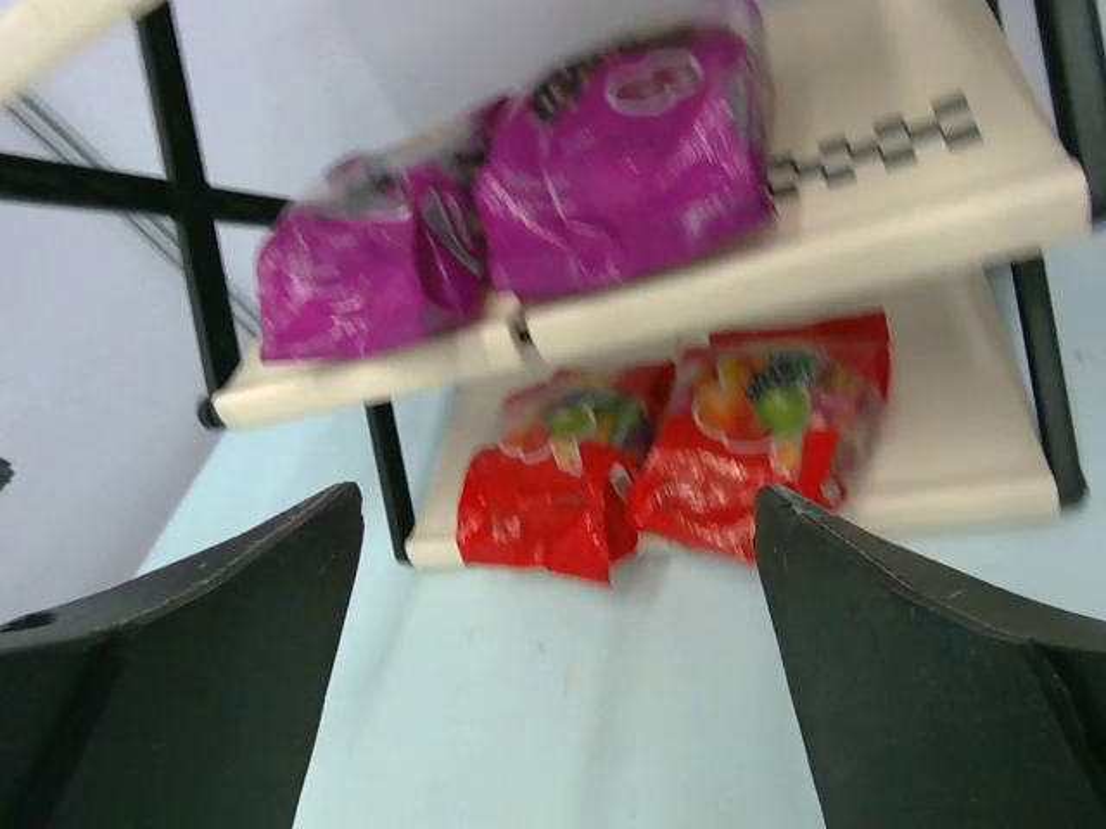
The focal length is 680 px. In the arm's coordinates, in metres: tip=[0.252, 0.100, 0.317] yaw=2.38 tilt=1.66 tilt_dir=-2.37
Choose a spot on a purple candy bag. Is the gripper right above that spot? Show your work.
Purple candy bag: pixel (628, 164)
Spot straight below the gripper: (834, 819)
Offset right in the image: about 0.022 m (measured in the arm's xy plane; from this camera angle, the point appears left of the landing spot)
Offset up in the image: about 0.165 m
Image right, in the arm's axes = (cos(yaw), sin(yaw)) = (cos(2.38), sin(2.38)) = (-0.724, 0.690)
Image up, in the arm's axes = (-sin(yaw), cos(yaw)) = (-0.690, -0.724)
Move = offset right * image right + offset up * image up = 0.022 * (-0.724, 0.690) + 0.165 * (-0.690, -0.724) = (-0.130, -0.104) m
Goal = tip + move = (0.252, 0.100) + (-0.130, -0.104) = (0.122, -0.004) m
Length of the move = sqrt((-0.130)^2 + (-0.104)^2) = 0.166 m
Lined up (within 0.02 m)? 0.166 >= 0.02, so no
